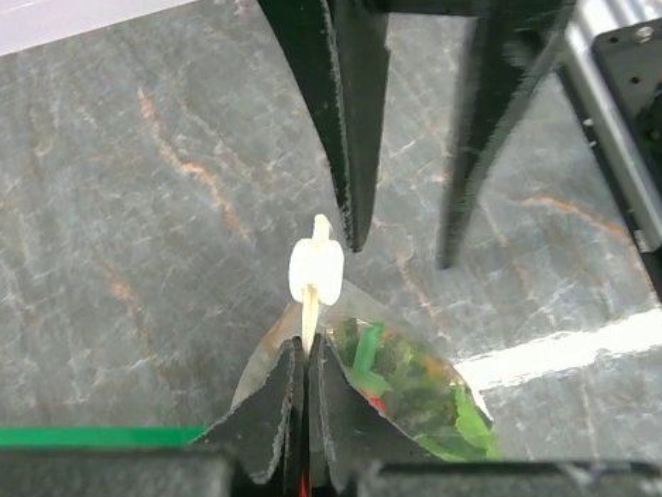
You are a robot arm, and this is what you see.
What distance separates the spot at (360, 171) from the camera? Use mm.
173 millimetres

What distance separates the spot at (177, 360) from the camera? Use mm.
390 millimetres

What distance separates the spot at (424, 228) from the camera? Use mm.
410 millimetres

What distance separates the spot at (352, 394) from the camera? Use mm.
101 millimetres

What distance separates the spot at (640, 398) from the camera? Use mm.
348 millimetres

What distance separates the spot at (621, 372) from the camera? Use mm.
355 millimetres

